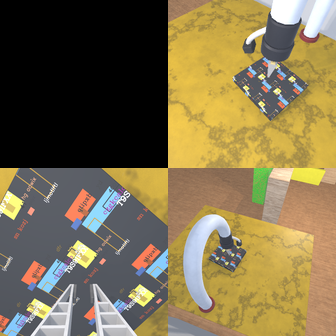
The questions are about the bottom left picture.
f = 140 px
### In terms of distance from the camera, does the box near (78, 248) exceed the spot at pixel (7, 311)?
no

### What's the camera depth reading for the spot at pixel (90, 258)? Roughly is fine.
Close to 13 centimetres.

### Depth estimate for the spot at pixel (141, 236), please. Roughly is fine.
Somewhere near 13 centimetres.

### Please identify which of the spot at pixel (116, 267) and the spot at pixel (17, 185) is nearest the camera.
The spot at pixel (17, 185) is the nearer one.

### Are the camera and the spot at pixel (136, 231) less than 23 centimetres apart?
yes

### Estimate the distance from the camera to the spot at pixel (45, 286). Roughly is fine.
14 centimetres or so.

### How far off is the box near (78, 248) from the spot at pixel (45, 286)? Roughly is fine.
5 centimetres

